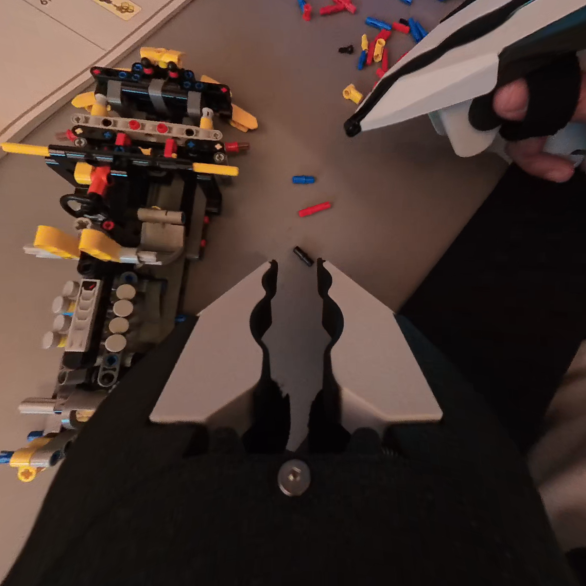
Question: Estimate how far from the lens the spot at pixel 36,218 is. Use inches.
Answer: The depth is 6.9 in.

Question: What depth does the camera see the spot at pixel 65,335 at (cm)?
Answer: Approximately 12.9 cm.

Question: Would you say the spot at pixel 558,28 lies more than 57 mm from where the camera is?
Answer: Yes.

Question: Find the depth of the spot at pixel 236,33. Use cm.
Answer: The camera is 22.3 cm from the spot at pixel 236,33.

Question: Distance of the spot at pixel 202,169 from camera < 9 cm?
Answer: No.

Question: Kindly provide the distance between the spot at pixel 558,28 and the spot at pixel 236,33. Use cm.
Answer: ~22.3 cm

